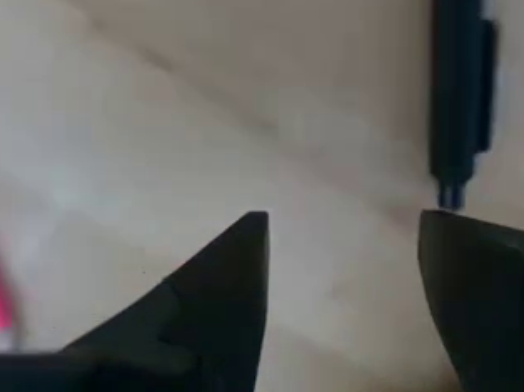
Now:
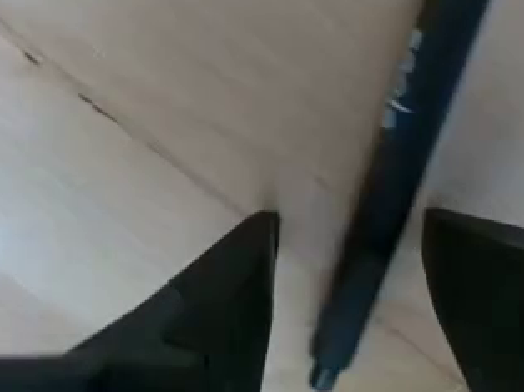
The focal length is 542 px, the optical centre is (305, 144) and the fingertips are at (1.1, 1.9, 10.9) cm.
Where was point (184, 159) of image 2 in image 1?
[237, 102]
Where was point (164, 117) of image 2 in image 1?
[216, 66]
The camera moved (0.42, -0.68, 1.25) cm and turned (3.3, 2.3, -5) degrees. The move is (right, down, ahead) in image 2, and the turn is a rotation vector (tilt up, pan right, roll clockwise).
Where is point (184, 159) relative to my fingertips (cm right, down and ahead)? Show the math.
Match in image 1: (237, 102)
Lens distortion: small
With the camera's turn undone = (237, 102) rotated by (-3.3, -2.3, 5) degrees = (218, 126)
Parallax in x = 218 - 184 = 34 px
Pixels from centre = 218 - 305 = -87 px
Depth = (focal length * move right - pixels from centre * move ahead) / parallax = (542 * 0.42 - (-87) * 1.25) / 34 = (227.64 - (-108.75)) / 34 = 336.39 / 34 = 9.9 cm
Right of the camera = (x - centre x) * depth / focal length = (184 - 305) * 9.9 / 542 = -2.2 cm
Down from the camera = (y - centre y) * depth / focal length = (159 - 144) * 9.9 / 542 = 0.3 cm
From the fingertips = (right, down, depth) - fingertips = (-2.2, 0.3, 9.9) - (1.1, 1.9, 10.9) = (-3.3, -1.6, -1.0) cm
Between the fingers? no
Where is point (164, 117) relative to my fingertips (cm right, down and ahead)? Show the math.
Match in image 1: (216, 66)
Lens distortion: small
With the camera's turn undone = (216, 66) rotated by (-3.3, -2.3, 5) degrees = (200, 89)
Parallax in x = 200 - 164 = 36 px
Pixels from centre = 200 - 305 = -105 px
Depth = (focal length * move right - pixels from centre * move ahead) / parallax = (542 * 0.42 - (-105) * 1.25) / 36 = (227.64 - (-131.25)) / 36 = 358.89 / 36 = 10.0 cm
Right of the camera = (x - centre x) * depth / focal length = (164 - 305) * 10.0 / 542 = -2.6 cm
Down from the camera = (y - centre y) * depth / focal length = (117 - 144) * 10.0 / 542 = -0.5 cm
From the fingertips = (right, down, depth) - fingertips = (-2.6, -0.5, 10.0) - (1.1, 1.9, 10.9) = (-3.7, -2.4, -0.9) cm
Between the fingers? no
